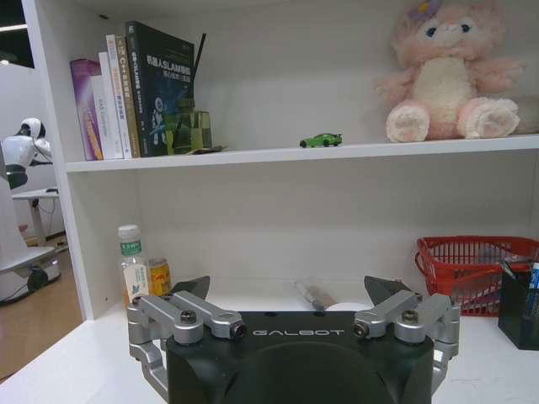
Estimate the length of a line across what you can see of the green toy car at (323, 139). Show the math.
True size ≈ 7.9 cm
Opposite edges: (300, 141), (342, 139)
Size in the image = √((342 - 300)² + (141 - 139)²) = 42 px
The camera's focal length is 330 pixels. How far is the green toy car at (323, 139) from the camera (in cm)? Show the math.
Depth = focal length · true size / size in the image = 330 · 7.9 / 42 = 62.1 cm
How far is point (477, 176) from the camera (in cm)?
74.0
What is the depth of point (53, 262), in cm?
284.7
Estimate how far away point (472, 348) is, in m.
0.554
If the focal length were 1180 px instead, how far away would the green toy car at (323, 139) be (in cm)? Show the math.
Depth = focal length · true size / size in the image = 1180 · 7.9 / 42 = 222.0 cm
